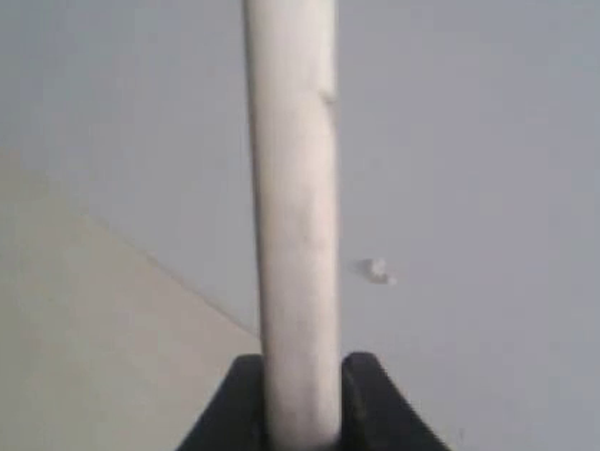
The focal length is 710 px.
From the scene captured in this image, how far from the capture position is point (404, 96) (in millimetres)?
409

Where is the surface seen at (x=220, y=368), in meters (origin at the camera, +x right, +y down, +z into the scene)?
(-0.063, 0.113, 0.562)

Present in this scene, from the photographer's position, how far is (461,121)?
0.388 meters

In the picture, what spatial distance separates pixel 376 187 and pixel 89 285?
0.311 metres

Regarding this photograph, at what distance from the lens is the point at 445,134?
39.7cm

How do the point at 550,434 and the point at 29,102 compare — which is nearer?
the point at 550,434

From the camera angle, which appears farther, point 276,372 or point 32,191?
point 32,191

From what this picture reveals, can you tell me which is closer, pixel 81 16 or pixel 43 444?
pixel 43 444

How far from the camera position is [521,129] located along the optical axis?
366mm

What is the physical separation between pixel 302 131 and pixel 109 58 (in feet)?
1.849

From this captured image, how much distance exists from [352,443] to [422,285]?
0.356m

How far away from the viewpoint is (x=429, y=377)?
0.469 m

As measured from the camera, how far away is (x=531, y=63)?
1.153ft

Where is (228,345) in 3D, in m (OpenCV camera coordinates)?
(-0.059, 0.099, 0.585)

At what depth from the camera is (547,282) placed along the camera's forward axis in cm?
38.1

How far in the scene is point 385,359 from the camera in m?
0.494

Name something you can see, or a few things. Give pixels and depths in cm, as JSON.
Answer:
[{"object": "pale wooden handle", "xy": [292, 152], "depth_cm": 8.1}]

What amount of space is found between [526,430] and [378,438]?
373 mm
